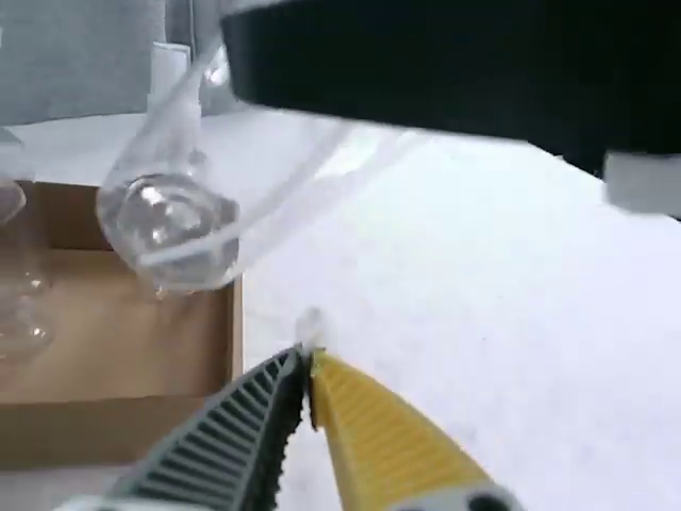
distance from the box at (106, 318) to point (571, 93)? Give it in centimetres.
29.4 cm
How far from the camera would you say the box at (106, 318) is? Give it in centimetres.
28.9 cm
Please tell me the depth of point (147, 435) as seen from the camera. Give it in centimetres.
21.4 cm
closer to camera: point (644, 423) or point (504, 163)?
Point (644, 423)
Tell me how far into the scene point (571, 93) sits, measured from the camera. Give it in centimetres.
5.3 cm
